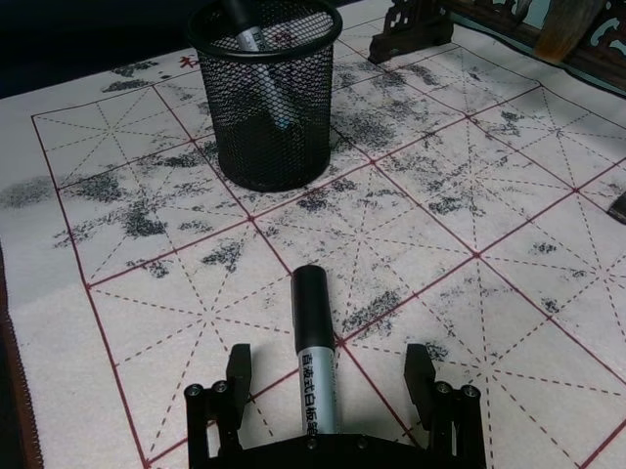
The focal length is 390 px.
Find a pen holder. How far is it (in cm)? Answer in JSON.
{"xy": [269, 108], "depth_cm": 21.7}
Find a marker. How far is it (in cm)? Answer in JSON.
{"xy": [314, 363], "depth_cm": 17.0}
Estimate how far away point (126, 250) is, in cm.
23.0
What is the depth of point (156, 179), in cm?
27.2
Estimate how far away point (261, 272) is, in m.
0.22
